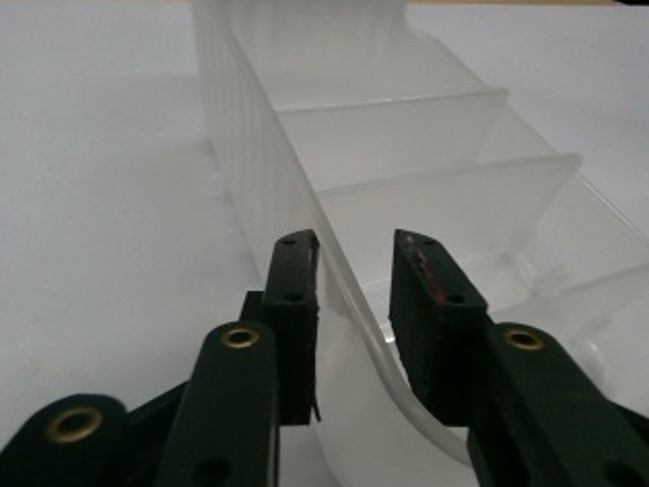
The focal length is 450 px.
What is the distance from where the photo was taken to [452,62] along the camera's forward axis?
254 mm

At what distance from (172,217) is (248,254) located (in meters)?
0.04

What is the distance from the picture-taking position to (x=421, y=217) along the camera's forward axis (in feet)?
0.64

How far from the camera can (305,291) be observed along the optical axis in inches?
3.14

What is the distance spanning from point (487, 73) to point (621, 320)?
239mm

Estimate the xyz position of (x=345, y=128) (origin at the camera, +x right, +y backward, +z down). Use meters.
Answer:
(0.010, -0.215, -0.055)

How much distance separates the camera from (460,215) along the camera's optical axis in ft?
0.66

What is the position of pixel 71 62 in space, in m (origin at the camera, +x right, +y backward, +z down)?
(-0.162, -0.280, -0.116)

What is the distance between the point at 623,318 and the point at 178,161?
8.71 inches

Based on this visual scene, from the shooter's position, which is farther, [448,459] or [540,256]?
[540,256]

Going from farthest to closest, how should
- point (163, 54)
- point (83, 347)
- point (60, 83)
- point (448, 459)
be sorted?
point (163, 54), point (60, 83), point (83, 347), point (448, 459)

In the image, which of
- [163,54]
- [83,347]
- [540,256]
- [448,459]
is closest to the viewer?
[448,459]

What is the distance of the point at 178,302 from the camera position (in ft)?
0.60

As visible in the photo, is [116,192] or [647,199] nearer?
[116,192]

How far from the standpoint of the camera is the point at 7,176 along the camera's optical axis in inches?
8.33

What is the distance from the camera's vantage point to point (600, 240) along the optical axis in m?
0.20

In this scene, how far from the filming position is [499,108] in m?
0.23

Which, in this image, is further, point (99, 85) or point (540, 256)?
point (99, 85)

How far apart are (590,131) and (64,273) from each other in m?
0.34

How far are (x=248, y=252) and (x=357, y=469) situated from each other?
108mm

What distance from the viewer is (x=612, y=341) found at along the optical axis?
0.19 metres

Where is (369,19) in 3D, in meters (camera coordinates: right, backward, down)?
(0.026, -0.259, -0.129)

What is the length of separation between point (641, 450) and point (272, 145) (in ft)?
0.38
